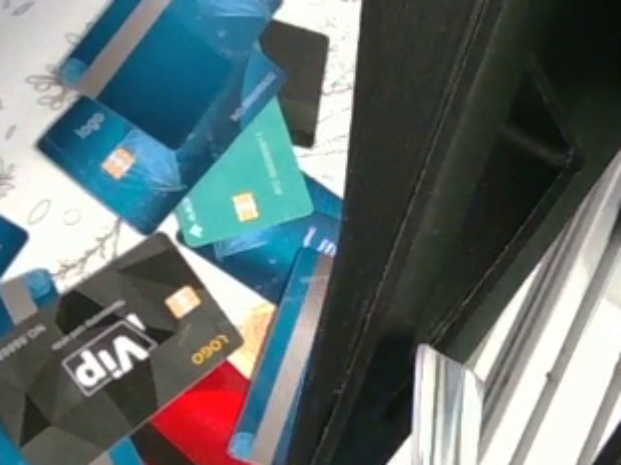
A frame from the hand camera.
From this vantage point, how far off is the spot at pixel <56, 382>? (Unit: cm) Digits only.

31.4

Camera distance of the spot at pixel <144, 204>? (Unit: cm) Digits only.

33.8

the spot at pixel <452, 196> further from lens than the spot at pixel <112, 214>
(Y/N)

N

